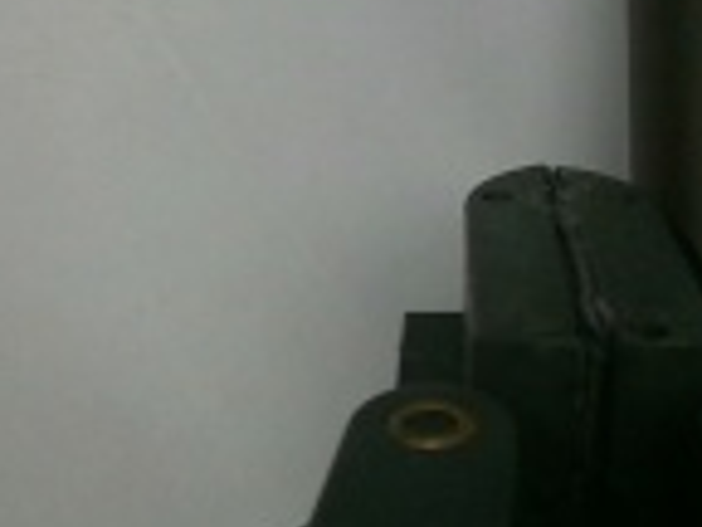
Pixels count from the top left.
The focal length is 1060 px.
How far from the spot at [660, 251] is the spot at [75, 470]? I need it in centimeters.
6.9 centimeters.
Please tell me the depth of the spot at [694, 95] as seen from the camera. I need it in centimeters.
8.9 centimeters.
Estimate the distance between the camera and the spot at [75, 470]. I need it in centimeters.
11.9 centimeters.
